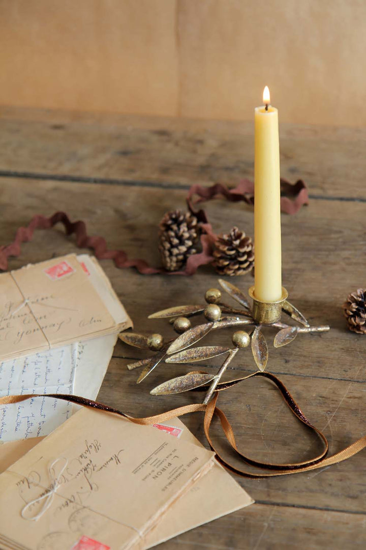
- To pick up the pine cone at (177, 239), how wide is it across?
- 41 mm.
- To pick up the lit candle at (267, 204), how wide is it across?
- 21 mm.
- How far into the scene is the pine cone at (177, 239), counting from the camera?
- 928 mm.
- What's the camera's distance to the tarnished gold leaf at (182, 384)?
- 758 mm.
- How far does the lit candle at (267, 204) lie from the point of view of this shot?
- 748 mm.
- Please, the length of the pine cone at (177, 239)?
- 65 mm.
